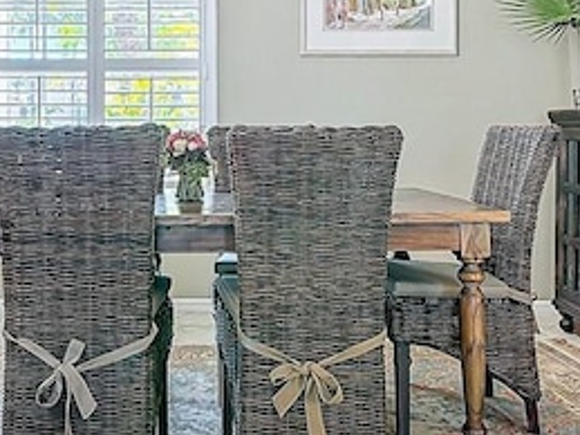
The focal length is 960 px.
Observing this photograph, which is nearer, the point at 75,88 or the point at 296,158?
the point at 296,158

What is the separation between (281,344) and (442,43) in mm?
2894

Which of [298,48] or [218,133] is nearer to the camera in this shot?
[218,133]

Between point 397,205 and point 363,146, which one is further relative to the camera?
point 397,205

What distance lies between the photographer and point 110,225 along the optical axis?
7.87ft

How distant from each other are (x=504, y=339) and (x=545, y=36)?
2.42 meters

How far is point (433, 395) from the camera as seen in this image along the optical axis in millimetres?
3588

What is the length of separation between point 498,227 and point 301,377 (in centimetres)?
107

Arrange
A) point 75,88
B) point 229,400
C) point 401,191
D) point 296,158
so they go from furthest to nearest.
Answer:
point 75,88 > point 401,191 > point 229,400 > point 296,158

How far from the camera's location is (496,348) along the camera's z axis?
310 centimetres

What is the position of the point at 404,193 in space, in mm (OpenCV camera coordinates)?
(411, -91, 3522)

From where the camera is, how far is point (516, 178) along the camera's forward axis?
325cm

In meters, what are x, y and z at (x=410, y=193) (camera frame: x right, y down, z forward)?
(0.44, -0.09, 3.54)

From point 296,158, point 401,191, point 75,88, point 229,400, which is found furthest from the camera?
point 75,88

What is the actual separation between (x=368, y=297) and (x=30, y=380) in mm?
890

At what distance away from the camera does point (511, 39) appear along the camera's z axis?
16.4 ft

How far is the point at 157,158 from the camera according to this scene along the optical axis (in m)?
2.38

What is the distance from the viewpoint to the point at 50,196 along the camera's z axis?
2371mm

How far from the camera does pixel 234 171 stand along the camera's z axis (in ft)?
7.88

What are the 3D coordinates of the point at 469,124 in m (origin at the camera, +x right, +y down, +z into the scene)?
(0.93, -0.49, 5.04)

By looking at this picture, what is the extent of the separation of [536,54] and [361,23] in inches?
36.5

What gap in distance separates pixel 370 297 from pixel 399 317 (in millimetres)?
465

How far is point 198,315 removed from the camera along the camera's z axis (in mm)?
4897
